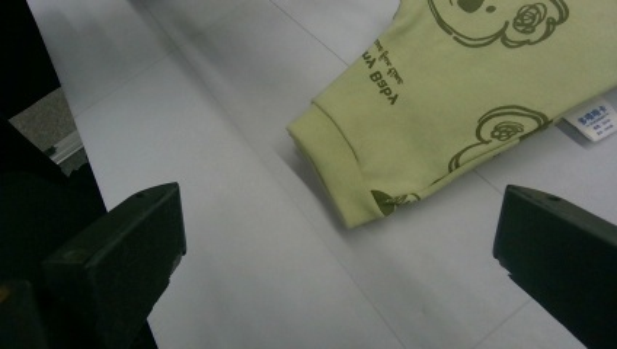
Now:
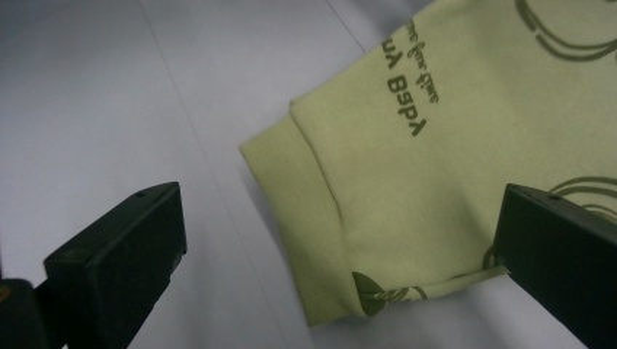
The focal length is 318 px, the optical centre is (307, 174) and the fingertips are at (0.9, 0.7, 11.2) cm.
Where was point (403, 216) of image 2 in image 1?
[395, 153]
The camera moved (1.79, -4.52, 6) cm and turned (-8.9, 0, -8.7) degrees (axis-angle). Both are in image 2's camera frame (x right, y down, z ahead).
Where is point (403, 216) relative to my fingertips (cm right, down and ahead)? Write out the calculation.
In image 1: (395, 153)
Lens distortion: small
With the camera's turn undone = (395, 153) rotated by (8.9, 0, 8.7) degrees = (403, 117)
Disparity in y = 117 - 216 = -99 px
Pixels from centre = 117 - 174 = -57 px
Depth = (focal length * move down - pixels from centre * move ahead) / disparity = (318 * (-4.52) - (-57) * 6) / (-99) = (-1437.36 - (-342)) / (-99) = -1095.36 / (-99) = 11.1 cm
Right of the camera = (x - centre x) * depth / focal length = (403 - 307) * 11.1 / 318 = 3.4 cm
Down from the camera = (y - centre y) * depth / focal length = (216 - 174) * 11.1 / 318 = 1.5 cm
Offset = (right, down, depth) - fingertips = (3.4, 1.5, 11.1) - (0.9, 0.7, 11.2) = (2.5, 0.8, -0.1) cm
Between the fingers? maybe
